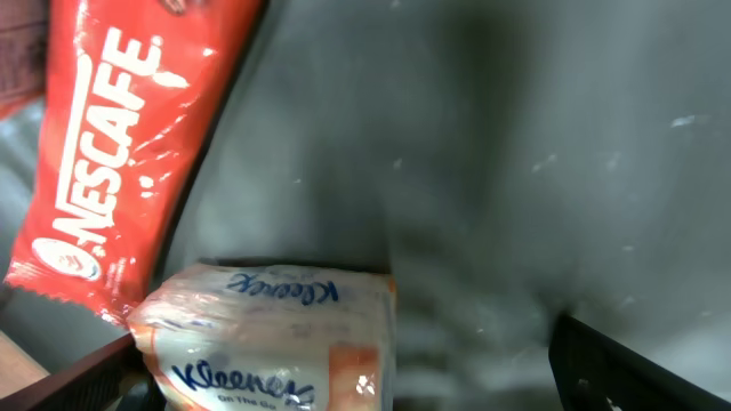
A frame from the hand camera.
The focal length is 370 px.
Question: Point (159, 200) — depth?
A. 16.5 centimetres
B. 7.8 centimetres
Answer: B. 7.8 centimetres

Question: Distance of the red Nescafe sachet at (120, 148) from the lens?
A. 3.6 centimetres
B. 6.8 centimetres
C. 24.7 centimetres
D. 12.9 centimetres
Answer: B. 6.8 centimetres

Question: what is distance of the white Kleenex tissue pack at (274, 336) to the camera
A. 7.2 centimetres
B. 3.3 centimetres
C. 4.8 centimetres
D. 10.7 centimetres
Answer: A. 7.2 centimetres

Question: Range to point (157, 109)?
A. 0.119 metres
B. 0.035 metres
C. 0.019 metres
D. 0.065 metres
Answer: D. 0.065 metres

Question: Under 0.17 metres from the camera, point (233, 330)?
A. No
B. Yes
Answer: B. Yes

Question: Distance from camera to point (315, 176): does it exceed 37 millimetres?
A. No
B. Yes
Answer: B. Yes

